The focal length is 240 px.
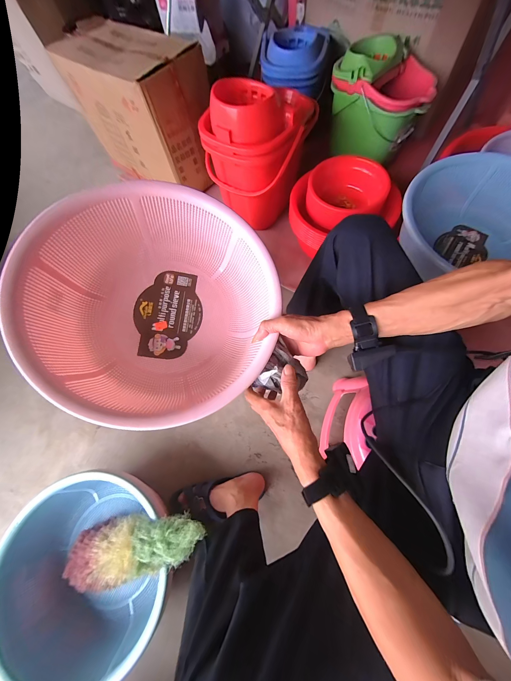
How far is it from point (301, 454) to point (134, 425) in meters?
0.236

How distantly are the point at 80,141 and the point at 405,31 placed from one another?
1.499 metres

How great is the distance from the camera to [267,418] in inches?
15.10

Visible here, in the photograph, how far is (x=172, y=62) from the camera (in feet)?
2.412

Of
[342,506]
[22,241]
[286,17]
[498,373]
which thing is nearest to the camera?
[498,373]

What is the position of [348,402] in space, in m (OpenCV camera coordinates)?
(0.295, 0.197, 0.768)

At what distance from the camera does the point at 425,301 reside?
13.24 inches

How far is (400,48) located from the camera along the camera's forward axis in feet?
2.792

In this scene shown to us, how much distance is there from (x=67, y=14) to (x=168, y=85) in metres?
1.030

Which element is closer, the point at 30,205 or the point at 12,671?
the point at 12,671

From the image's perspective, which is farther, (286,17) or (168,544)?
(286,17)

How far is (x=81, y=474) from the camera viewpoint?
591mm

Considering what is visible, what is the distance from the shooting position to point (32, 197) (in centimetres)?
117.9

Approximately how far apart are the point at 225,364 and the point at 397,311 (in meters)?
0.317

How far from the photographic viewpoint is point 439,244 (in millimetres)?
674

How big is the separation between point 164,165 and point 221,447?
1.038 m

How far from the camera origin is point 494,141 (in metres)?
0.795

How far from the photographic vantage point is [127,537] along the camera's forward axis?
1.717ft

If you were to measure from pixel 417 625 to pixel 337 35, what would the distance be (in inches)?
66.47

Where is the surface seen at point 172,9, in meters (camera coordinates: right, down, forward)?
(-0.376, -1.498, 1.092)

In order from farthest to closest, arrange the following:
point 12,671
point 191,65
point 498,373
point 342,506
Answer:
point 191,65
point 12,671
point 342,506
point 498,373

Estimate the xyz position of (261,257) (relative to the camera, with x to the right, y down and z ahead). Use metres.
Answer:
(0.011, -0.150, 0.438)

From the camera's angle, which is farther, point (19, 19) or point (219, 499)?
point (19, 19)
